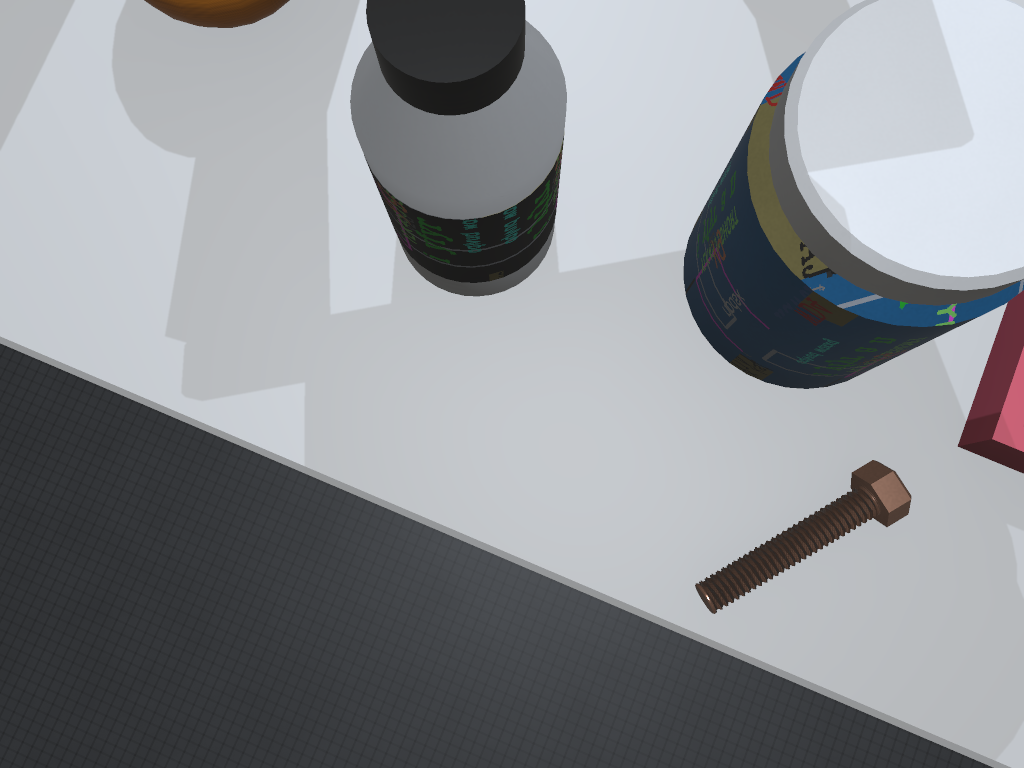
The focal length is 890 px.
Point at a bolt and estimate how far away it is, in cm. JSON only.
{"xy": [811, 534], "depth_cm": 25.1}
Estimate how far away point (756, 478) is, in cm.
26.5
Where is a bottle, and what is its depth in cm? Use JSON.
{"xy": [463, 137], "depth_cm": 18.4}
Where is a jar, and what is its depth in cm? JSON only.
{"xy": [869, 195], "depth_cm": 17.1}
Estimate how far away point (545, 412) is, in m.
0.269
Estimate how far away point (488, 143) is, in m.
0.187
